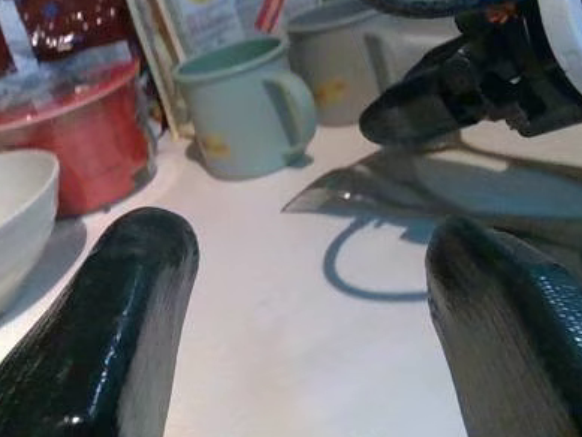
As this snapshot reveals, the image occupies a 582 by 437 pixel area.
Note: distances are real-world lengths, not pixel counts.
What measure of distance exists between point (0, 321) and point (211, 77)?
0.628ft

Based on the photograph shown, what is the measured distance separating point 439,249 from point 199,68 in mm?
368

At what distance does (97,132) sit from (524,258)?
1.220 ft

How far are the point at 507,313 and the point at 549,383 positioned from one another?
0.011 meters

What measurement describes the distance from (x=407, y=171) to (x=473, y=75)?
155 mm

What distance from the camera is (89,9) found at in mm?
482

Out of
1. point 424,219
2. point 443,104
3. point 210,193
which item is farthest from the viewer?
point 210,193

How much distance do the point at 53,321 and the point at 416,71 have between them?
209 mm

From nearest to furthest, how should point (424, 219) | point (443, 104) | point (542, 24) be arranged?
point (542, 24) → point (443, 104) → point (424, 219)

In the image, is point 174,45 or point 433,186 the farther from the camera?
point 174,45

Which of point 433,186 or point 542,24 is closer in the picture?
point 542,24

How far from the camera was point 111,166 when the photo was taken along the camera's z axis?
0.425 metres

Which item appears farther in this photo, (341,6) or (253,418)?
(341,6)

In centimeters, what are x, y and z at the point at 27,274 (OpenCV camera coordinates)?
(-14.8, 3.2, 33.7)

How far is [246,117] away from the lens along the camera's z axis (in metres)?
0.398

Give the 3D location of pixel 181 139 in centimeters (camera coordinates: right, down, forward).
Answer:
(-9.5, -6.8, 52.1)

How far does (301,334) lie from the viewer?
26.9cm

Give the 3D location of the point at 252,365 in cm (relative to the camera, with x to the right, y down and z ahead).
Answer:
(-1.7, 6.2, 26.0)

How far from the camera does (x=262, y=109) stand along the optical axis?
1.301ft

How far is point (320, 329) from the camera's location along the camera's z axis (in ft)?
0.883

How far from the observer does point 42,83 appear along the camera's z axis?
19.00 inches

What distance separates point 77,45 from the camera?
48.1 centimetres

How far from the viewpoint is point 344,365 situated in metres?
0.247
